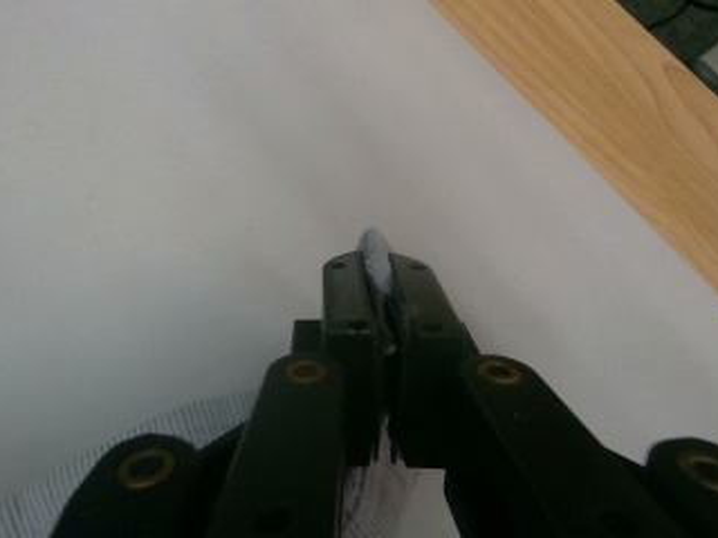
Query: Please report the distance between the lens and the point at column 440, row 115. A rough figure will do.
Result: It's about 0.19 meters away.
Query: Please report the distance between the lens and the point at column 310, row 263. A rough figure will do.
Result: It's about 0.16 meters away.
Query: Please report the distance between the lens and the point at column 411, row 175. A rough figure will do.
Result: It's about 0.18 meters away.
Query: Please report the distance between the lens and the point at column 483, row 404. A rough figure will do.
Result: It's about 0.07 meters away.
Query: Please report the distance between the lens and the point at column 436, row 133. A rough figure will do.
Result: It's about 0.18 meters away.
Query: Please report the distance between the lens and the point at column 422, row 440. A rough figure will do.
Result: It's about 0.08 meters away.
